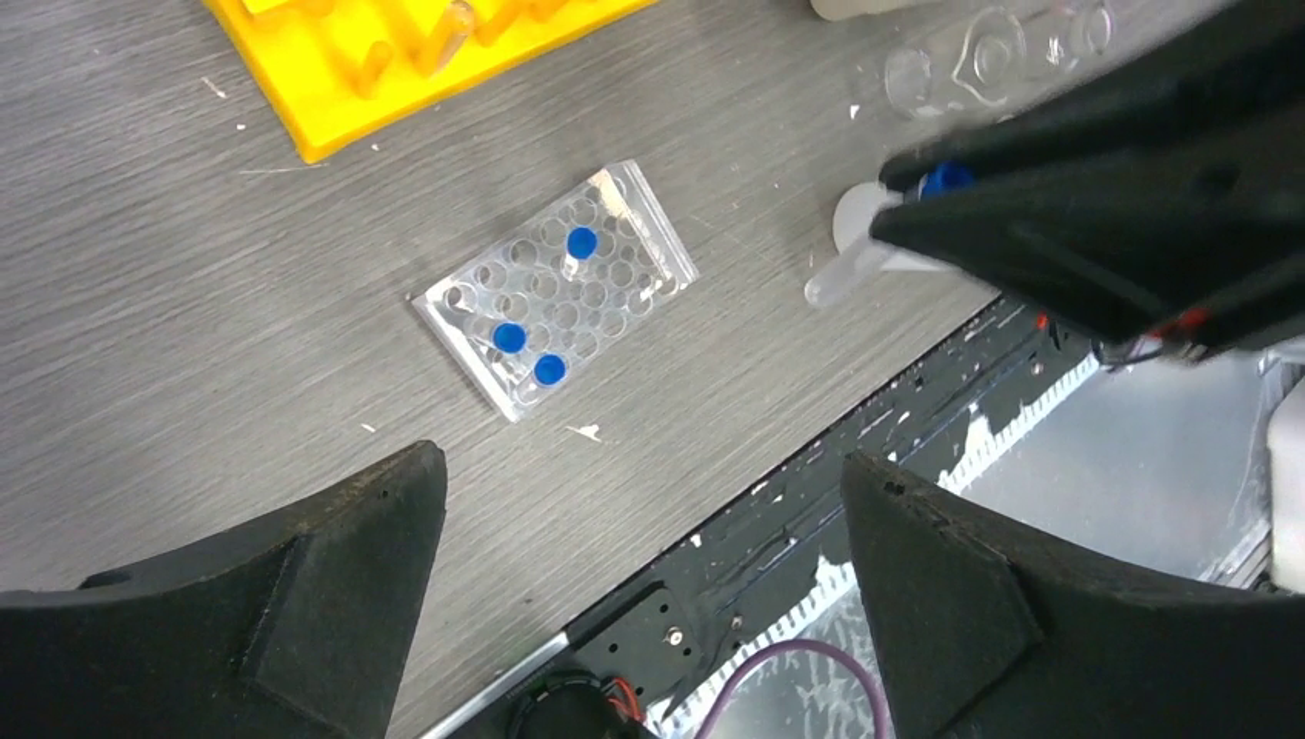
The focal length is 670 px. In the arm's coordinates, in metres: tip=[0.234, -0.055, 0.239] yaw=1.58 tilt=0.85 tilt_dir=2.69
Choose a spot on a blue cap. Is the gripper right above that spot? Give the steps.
Blue cap: at (582, 239)
Going straight down, the gripper lands at: (456, 357)
Offset right in the picture ≈ 0.042 m
Offset up in the picture ≈ 0.057 m
Picture right, in the arm's axes = (cos(yaw), sin(yaw)) = (cos(1.58), sin(1.58)) = (-0.009, 1.000)
Picture up, in the arm's axes = (-sin(yaw), cos(yaw)) = (-1.000, -0.009)
Move = offset right × picture right + offset up × picture up = 0.042 × (-0.009, 1.000) + 0.057 × (-1.000, -0.009) = (-0.057, 0.041) m
Goal = tip + move = (0.234, -0.055) + (-0.057, 0.041) = (0.177, -0.014) m
Length of the move = √((-0.057)² + 0.041²) = 0.070 m
Lined up (within 0.02 m)? 0.070 ≥ 0.02, so no
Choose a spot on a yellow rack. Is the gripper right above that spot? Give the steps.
Yellow rack: at (347, 60)
Going straight down, the gripper lands at: (456, 357)
Offset right in the picture ≈ -0.046 m
Offset up in the picture ≈ 0.137 m
Picture right, in the arm's axes = (cos(yaw), sin(yaw)) = (cos(1.58), sin(1.58)) = (-0.009, 1.000)
Picture up, in the arm's axes = (-sin(yaw), cos(yaw)) = (-1.000, -0.009)
Move = offset right × picture right + offset up × picture up = -0.046 × (-0.009, 1.000) + 0.137 × (-1.000, -0.009) = (-0.137, -0.047) m
Goal = tip + move = (0.234, -0.055) + (-0.137, -0.047) = (0.097, -0.102) m
Length of the move = √((-0.137)² + (-0.047)²) = 0.145 m
Lined up (within 0.02 m)? 0.145 ≥ 0.02, so no
